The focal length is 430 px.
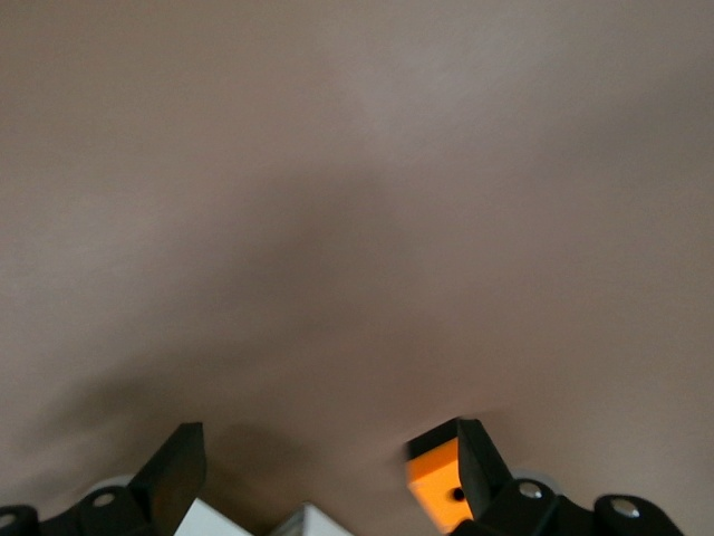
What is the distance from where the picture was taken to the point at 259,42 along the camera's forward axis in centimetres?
38.1

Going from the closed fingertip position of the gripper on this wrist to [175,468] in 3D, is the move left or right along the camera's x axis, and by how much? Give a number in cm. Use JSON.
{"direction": "left", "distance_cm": 4.3}

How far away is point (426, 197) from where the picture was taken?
1.377 feet

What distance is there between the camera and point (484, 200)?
1.380 feet

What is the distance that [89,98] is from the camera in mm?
395

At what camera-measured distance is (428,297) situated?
44.9cm

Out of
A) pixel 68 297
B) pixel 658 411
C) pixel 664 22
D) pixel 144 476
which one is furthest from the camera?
pixel 658 411

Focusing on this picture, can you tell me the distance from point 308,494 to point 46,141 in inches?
18.62

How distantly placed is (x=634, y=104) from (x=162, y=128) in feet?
1.442

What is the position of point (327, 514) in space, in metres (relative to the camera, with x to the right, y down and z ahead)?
(-0.040, 0.301, 0.527)

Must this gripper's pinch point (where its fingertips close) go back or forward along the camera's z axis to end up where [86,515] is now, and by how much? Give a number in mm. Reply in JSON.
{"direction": "back", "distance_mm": 66}

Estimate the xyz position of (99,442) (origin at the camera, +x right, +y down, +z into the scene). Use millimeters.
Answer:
(-304, 202, 500)

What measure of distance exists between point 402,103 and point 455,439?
34.6 centimetres

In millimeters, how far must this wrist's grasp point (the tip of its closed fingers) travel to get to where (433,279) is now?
297

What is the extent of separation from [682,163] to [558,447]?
1.089 ft

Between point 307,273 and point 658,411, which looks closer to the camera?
point 307,273

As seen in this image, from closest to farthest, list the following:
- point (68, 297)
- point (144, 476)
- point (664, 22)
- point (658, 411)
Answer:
point (144, 476)
point (664, 22)
point (68, 297)
point (658, 411)

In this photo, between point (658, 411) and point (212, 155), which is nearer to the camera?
point (212, 155)

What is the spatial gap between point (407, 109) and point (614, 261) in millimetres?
260

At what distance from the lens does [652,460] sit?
0.508 meters

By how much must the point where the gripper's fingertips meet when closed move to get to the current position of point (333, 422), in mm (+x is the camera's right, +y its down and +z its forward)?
(-20, 115, 329)

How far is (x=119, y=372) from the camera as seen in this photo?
1.557 ft

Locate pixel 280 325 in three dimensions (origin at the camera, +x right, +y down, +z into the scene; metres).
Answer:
(-0.084, 0.059, 0.459)

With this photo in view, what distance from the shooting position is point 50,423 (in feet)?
1.608

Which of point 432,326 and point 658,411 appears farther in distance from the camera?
point 658,411

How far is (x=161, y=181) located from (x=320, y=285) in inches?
7.29

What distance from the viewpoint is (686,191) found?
0.418 metres
